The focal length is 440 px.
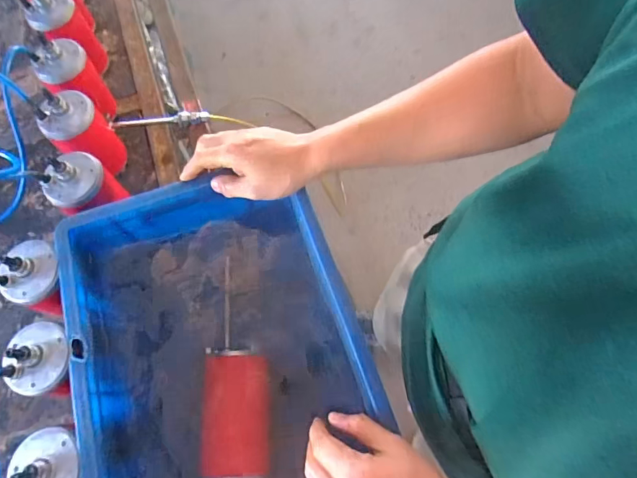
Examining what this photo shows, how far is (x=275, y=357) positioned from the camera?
538 mm

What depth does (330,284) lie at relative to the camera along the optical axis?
0.488 m

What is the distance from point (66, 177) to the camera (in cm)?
50.2

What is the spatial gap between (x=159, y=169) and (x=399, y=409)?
1.036m

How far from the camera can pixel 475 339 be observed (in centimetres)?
36.6

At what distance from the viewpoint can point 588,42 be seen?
31.6 centimetres

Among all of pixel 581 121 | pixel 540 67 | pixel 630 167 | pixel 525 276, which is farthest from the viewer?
pixel 540 67

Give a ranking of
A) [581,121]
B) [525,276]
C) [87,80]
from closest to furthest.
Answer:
[581,121]
[525,276]
[87,80]

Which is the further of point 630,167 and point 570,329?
point 570,329

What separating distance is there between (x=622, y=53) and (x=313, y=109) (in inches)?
52.40

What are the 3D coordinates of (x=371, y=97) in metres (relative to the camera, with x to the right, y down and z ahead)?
(0.181, -0.504, 1.537)

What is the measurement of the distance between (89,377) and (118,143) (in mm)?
364

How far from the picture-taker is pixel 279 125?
1.481m

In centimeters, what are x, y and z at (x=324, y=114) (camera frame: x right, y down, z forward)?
(1.4, -44.3, 151.9)

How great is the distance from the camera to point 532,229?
0.302 meters

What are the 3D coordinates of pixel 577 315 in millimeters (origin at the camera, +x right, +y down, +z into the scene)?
(141, 40, 266)

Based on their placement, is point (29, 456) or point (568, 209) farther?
point (29, 456)

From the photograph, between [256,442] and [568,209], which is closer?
[568,209]

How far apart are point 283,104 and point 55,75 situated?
3.299ft

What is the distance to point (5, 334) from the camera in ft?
1.871

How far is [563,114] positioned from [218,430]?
47.2cm

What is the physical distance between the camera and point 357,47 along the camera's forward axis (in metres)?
1.709

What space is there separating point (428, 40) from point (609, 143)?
1.509m
